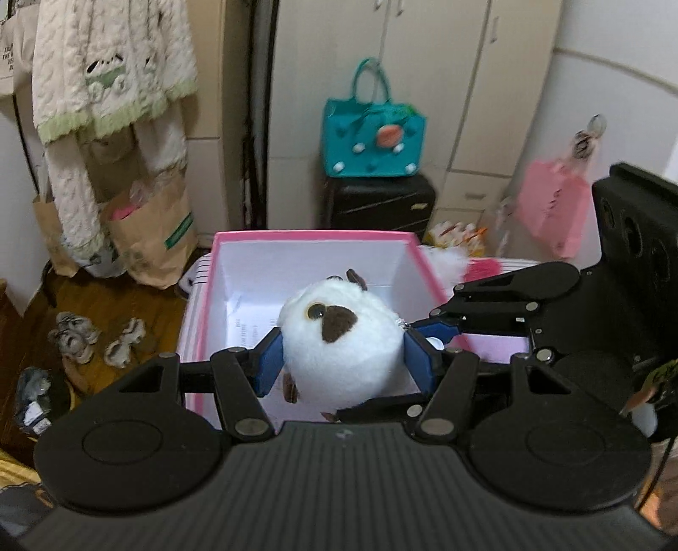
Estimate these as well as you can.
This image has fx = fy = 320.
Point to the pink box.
column 314, row 235
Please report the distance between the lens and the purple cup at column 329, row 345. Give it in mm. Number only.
not in this picture
